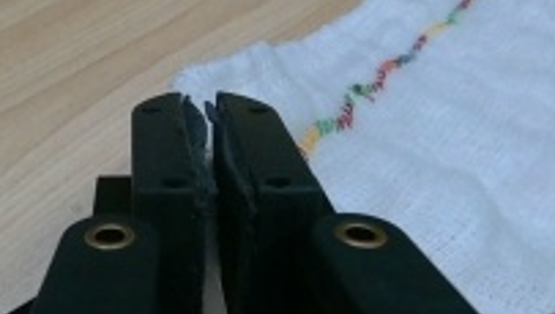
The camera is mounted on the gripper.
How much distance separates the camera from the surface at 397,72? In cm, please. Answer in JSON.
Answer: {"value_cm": 22}
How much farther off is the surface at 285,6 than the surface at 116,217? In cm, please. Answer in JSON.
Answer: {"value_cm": 15}
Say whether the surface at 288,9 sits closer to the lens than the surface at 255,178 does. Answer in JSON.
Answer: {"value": false}
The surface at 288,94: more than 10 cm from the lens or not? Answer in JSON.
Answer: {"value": true}
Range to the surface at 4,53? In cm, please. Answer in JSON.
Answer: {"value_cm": 19}
